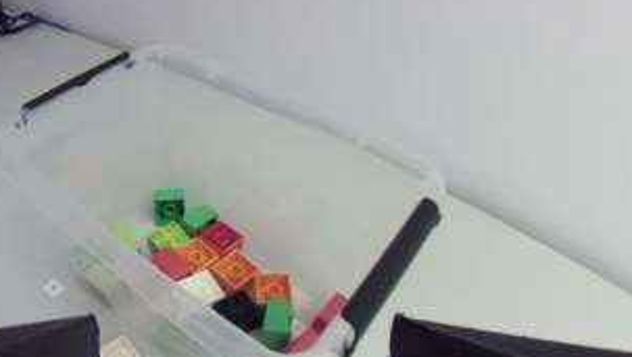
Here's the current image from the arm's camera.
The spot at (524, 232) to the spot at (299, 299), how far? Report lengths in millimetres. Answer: 317 mm
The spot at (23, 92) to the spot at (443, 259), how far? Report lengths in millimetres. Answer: 639 mm
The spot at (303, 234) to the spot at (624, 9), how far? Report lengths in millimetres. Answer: 385 mm
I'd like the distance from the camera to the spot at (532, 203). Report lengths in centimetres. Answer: 54.0 cm
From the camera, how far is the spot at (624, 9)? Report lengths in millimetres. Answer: 372 mm
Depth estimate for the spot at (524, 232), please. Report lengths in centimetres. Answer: 56.4 cm
